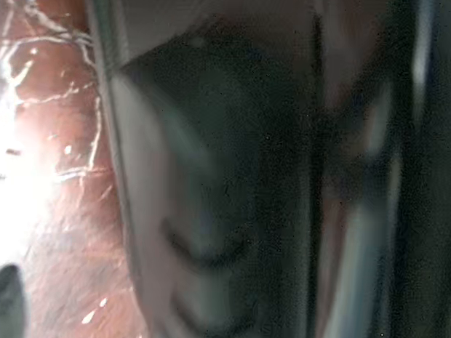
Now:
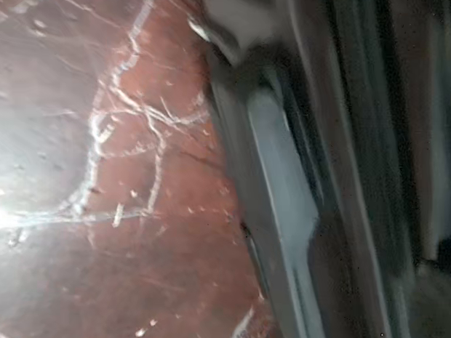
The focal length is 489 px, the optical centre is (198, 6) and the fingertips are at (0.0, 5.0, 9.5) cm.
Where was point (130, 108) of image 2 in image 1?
[55, 35]
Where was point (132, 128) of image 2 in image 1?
[59, 62]
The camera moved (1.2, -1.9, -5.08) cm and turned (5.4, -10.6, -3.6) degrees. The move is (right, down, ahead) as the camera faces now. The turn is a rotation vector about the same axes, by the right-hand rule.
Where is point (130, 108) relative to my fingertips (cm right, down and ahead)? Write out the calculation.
Same point in image 1: (55, 35)
Lens distortion: small, but non-square pixels can throw off triangulation
Depth by eye ≈ 19.8 cm
Right of the camera ≈ -2.8 cm
Down from the camera ≈ 3.9 cm
Offset = (right, down, depth) − fingertips = (-2.8, 3.9, 19.8) − (0.0, 5.0, 9.5) = (-2.8, -1.1, 10.3) cm
Would closing now pinch that exact spot? no
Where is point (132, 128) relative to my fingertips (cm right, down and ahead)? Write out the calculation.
Same point in image 1: (59, 62)
Lens distortion: small, but non-square pixels can throw off triangulation
Depth by eye ≈ 20.0 cm
Right of the camera ≈ -2.7 cm
Down from the camera ≈ 4.7 cm
Offset = (right, down, depth) − fingertips = (-2.7, 4.7, 20.0) − (0.0, 5.0, 9.5) = (-2.7, -0.3, 10.5) cm
Would closing now pinch that exact spot? no
